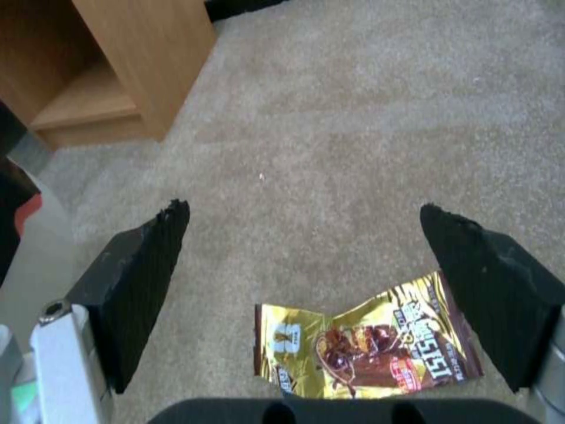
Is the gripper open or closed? The gripper is open.
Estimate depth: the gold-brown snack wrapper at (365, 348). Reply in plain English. It's 28.7 cm away.
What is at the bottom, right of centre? A gold and brown snack wrapper
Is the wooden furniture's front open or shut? Open at the front
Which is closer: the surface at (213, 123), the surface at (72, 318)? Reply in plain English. The surface at (72, 318) is in front.
